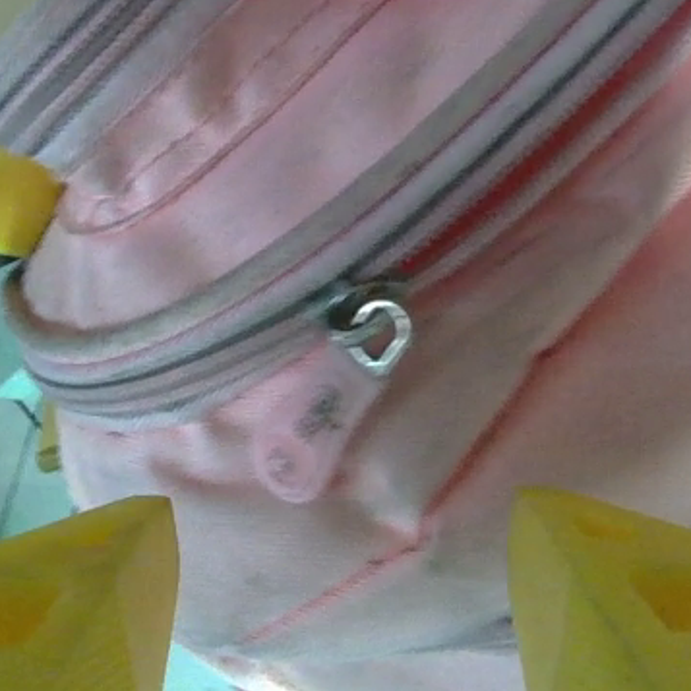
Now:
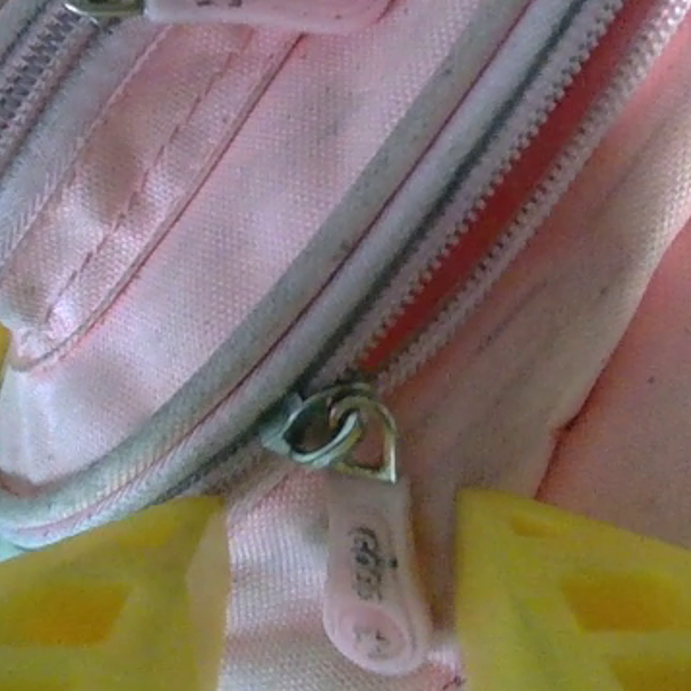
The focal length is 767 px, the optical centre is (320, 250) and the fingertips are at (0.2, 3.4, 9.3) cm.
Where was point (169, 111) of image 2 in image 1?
[271, 32]
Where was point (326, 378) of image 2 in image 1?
[371, 272]
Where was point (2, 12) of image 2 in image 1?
out of view
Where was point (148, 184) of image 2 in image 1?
[238, 92]
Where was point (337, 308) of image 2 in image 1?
[393, 217]
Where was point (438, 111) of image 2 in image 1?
[505, 73]
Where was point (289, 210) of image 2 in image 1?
[362, 133]
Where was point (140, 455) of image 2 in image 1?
[201, 310]
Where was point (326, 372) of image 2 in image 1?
[372, 267]
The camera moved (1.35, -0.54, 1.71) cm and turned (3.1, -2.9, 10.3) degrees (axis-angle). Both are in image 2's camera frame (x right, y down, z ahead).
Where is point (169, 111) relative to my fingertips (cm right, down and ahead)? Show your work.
Match in image 1: (271, 32)
Lens distortion: small
Without the rotation = (271, 32) rotated by (-3.1, 2.9, -10.3) degrees = (276, 85)
Parallax in x = 276 - 169 = 107 px
Pixels from centre = 276 - 320 = -44 px
Depth = (focal length * move right - pixels from centre * move ahead) / parallax = (767 * 1.35 - (-44) * 1.71) / 107 = (1035.45 - (-75.24)) / 107 = 1110.69 / 107 = 10.4 cm
Right of the camera = (x - centre x) * depth / focal length = (169 - 320) * 10.4 / 767 = -2.0 cm
Down from the camera = (y - centre y) * depth / focal length = (111 - 250) * 10.4 / 767 = -1.9 cm
Offset = (right, down, depth) - fingertips = (-2.0, -1.9, 10.4) - (0.2, 3.4, 9.3) = (-2.2, -5.3, 1.1) cm
Would the fingertips close on that exact spot? no
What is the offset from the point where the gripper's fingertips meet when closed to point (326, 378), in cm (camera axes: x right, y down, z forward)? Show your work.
Match in image 1: (371, 272)
Lens distortion: small
Without the rotation = (371, 272) rotated by (-3.1, 2.9, -10.3) degrees = (417, 301)
Parallax in x = 417 - 326 = 91 px
Pixels from centre = 417 - 320 = 97 px
Depth = (focal length * move right - pixels from centre * move ahead) / parallax = (767 * 1.35 - 97 * 1.71) / 91 = (1035.45 - 165.87) / 91 = 869.58 / 91 = 9.6 cm
Right of the camera = (x - centre x) * depth / focal length = (326 - 320) * 9.6 / 767 = 0.1 cm
Down from the camera = (y - centre y) * depth / focal length = (378 - 250) * 9.6 / 767 = 1.6 cm
Offset = (right, down, depth) - fingertips = (0.1, 1.6, 9.6) - (0.2, 3.4, 9.3) = (-0.1, -1.8, 0.3) cm
Would the fingertips close on that exact spot? maybe
